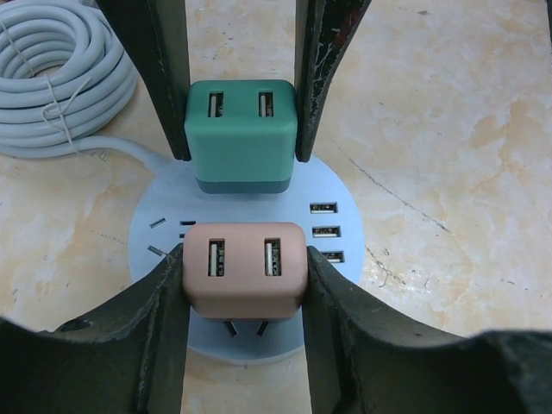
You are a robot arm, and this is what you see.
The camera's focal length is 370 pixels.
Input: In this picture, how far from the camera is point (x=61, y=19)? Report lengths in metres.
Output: about 0.211 metres
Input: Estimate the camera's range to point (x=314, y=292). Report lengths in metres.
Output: about 0.114 metres
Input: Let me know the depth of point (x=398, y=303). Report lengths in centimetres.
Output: about 18.8 centimetres
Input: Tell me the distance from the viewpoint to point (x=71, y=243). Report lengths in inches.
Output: about 7.7 inches
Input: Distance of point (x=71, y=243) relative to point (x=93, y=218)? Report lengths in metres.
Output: about 0.018 metres
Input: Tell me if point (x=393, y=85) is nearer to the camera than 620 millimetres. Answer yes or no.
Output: yes
